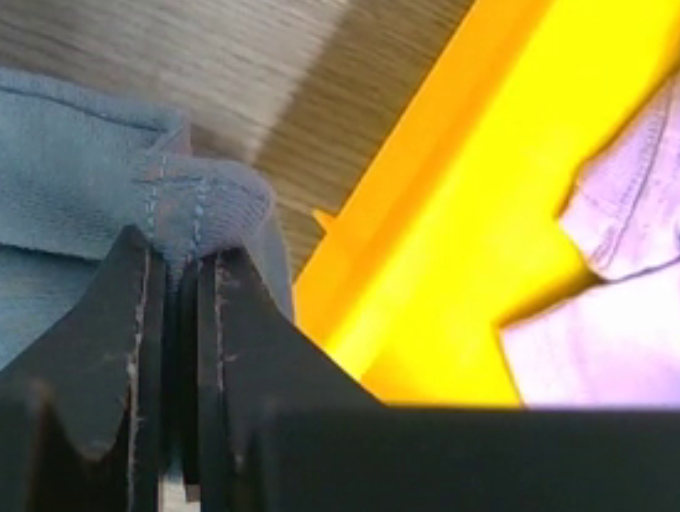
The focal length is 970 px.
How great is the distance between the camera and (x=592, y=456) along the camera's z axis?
0.118 ft

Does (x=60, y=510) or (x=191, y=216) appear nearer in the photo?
(x=60, y=510)

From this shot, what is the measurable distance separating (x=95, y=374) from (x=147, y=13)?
166mm

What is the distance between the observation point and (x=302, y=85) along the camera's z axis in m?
0.254

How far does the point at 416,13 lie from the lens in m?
0.257

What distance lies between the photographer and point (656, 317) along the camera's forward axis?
30.1 cm

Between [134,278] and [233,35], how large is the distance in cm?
14.0

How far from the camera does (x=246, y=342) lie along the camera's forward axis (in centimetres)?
9.8

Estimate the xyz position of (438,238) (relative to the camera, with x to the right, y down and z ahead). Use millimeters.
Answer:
(20, -4, 212)

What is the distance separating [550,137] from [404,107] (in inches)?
1.74

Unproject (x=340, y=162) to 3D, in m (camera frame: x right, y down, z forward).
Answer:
(0.000, -0.026, 0.266)

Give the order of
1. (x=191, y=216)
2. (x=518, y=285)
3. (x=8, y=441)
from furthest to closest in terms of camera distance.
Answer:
(x=518, y=285) > (x=191, y=216) > (x=8, y=441)

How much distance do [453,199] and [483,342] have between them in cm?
9.8

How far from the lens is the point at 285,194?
264mm

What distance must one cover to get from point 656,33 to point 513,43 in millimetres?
89

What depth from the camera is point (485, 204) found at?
282 millimetres

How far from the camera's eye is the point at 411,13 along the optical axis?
256 mm

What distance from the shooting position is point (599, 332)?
11.91 inches

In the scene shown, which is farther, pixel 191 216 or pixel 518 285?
pixel 518 285

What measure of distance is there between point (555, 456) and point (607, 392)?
290 mm

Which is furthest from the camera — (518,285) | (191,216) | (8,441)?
(518,285)

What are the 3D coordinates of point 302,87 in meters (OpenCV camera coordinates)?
(-0.010, -0.045, 0.254)
